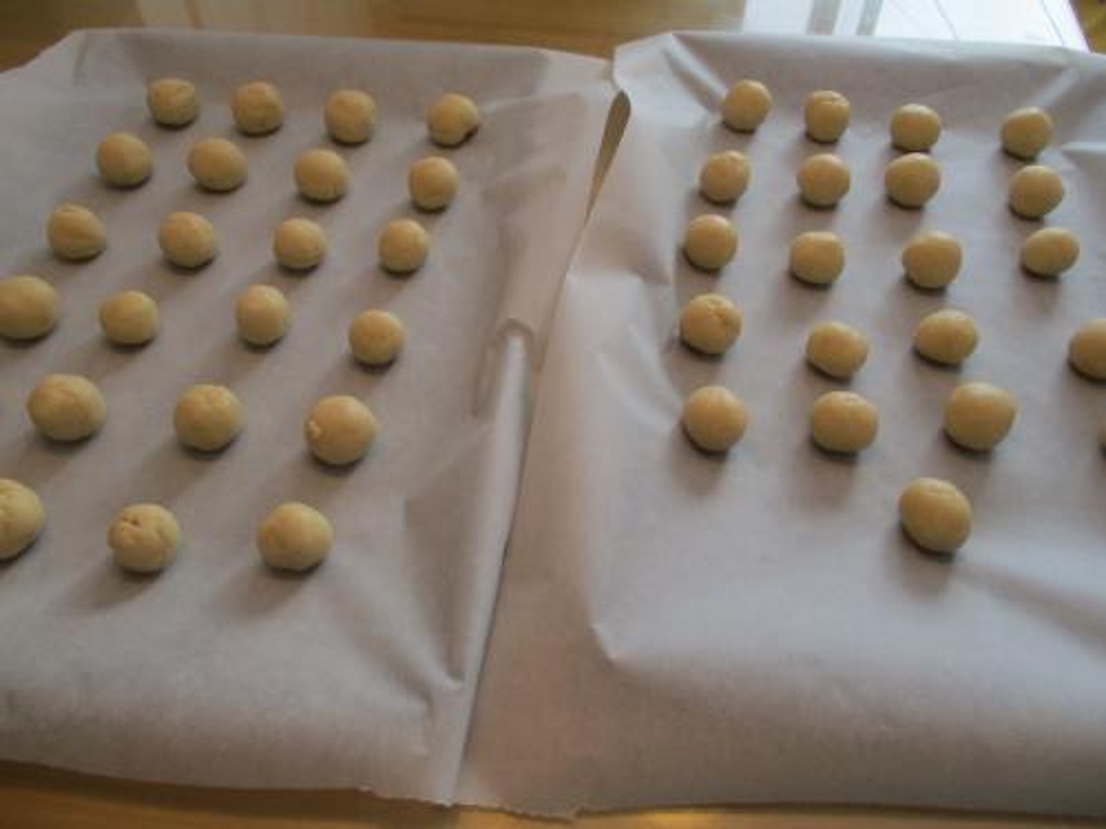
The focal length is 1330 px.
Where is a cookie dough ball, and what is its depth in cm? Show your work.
Position in the image: (67, 407)
Opposite edges: (27, 399), (107, 414)
Apparent size = √((107 - 27)² + (414 - 399)²) = 81 px
Real size ≈ 3.1 cm
Distance = focal length × real size / apparent size = 1330 × 3.1 / 81 = 50.9 cm
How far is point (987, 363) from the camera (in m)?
0.555
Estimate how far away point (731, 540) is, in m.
0.487
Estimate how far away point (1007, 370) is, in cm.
55.3
